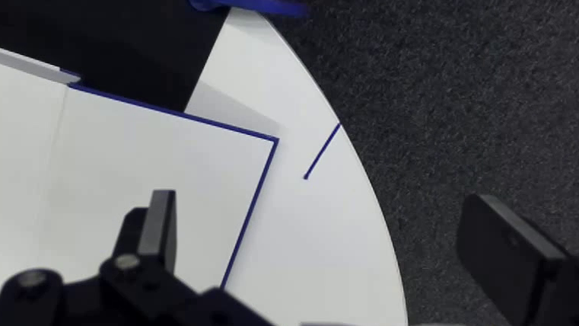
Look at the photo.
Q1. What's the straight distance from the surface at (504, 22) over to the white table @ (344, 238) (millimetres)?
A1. Around 852 mm.

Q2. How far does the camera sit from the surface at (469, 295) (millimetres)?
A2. Around 1404 mm.

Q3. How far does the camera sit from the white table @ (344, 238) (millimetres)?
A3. Around 488 mm.

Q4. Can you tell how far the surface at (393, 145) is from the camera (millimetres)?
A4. Around 1244 mm.

